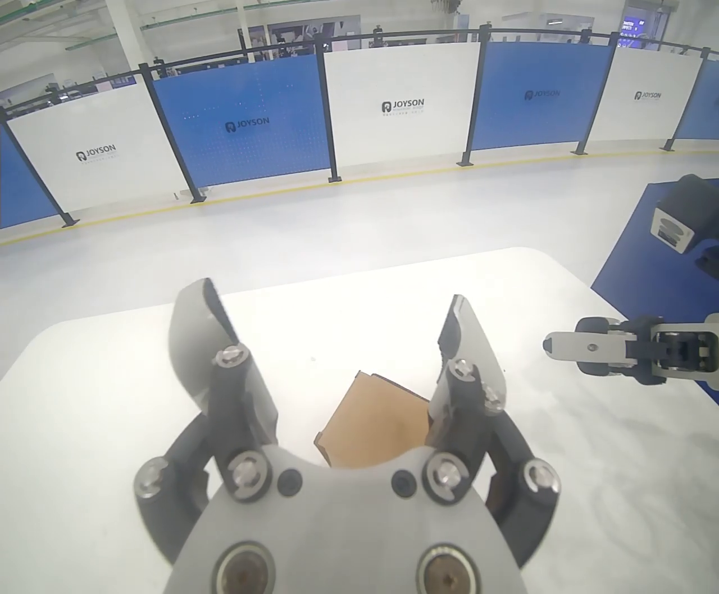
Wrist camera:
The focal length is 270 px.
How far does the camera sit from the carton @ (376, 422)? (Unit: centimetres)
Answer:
23.0
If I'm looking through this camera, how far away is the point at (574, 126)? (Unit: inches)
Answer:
107.9
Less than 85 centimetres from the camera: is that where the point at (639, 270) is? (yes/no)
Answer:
yes
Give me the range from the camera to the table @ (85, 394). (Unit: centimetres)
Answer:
36.3
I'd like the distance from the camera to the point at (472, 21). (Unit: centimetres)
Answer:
351.1
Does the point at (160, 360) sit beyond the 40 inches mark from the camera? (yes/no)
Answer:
no
